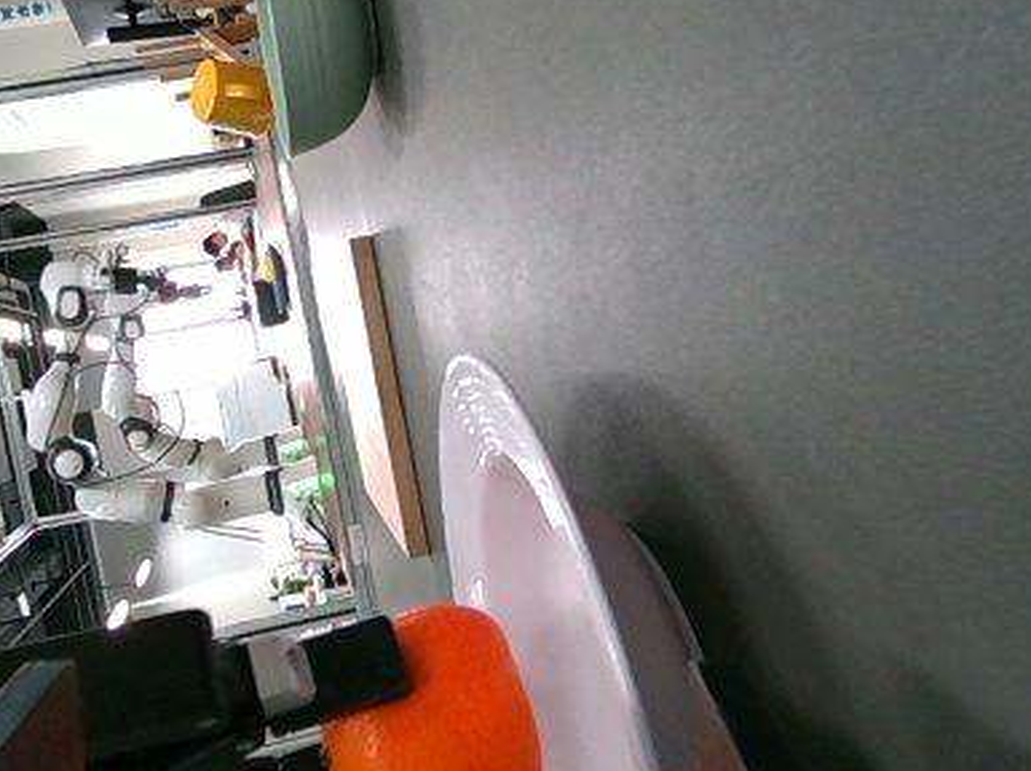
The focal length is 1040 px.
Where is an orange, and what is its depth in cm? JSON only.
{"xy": [440, 766], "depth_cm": 25.4}
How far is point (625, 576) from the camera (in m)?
0.224
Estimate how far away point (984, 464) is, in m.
0.140
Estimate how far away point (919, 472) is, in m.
0.154
